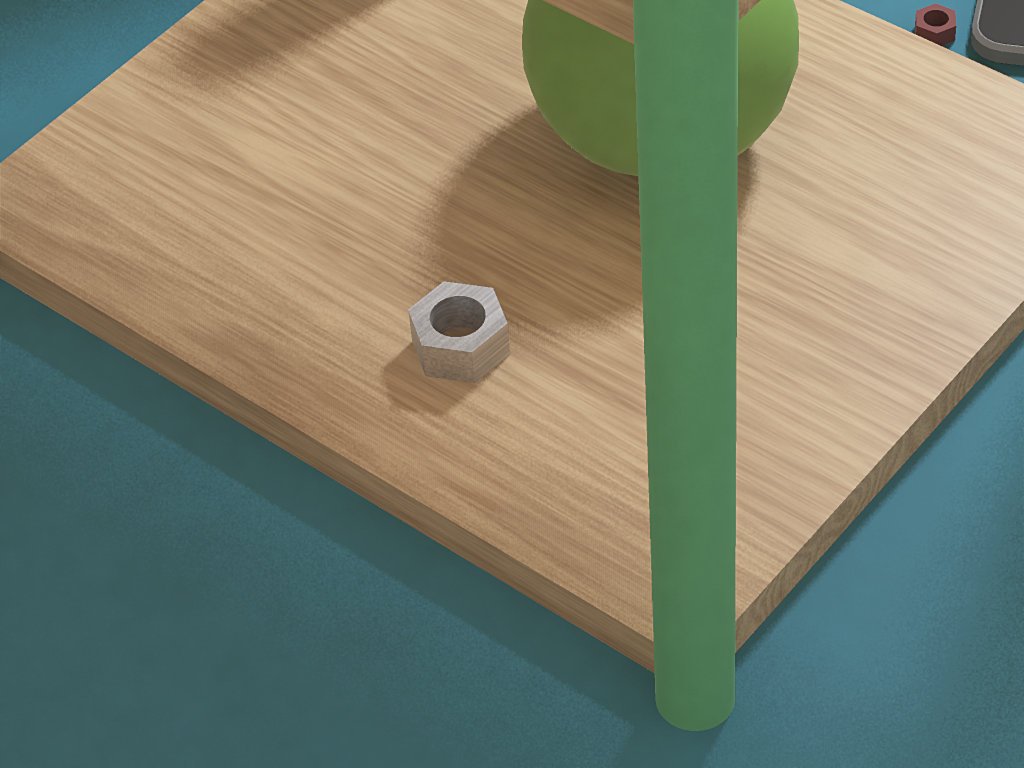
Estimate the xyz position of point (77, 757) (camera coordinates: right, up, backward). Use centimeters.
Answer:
(-11.6, -10.0, -74.2)

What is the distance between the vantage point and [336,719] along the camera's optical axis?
0.745 metres

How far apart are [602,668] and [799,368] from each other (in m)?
0.111

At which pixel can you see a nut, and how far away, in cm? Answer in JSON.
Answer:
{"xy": [453, 314], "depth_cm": 81.3}

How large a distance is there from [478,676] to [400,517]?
0.060 meters

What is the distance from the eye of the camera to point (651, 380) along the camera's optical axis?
639 millimetres

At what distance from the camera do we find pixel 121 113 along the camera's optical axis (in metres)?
0.888

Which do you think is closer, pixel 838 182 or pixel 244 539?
pixel 244 539

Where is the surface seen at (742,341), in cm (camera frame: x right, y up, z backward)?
(6.7, 1.2, -80.7)

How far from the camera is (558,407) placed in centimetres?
79.5

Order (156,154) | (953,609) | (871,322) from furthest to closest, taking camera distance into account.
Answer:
(156,154)
(871,322)
(953,609)

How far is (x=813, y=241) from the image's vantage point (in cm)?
83.3

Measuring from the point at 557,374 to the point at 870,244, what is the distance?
0.345 feet

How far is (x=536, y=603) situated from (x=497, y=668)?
0.024 meters

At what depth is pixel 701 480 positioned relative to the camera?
0.658 metres

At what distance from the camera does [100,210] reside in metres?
0.859

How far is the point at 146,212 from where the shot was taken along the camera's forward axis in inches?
33.74

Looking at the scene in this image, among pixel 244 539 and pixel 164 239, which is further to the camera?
pixel 164 239
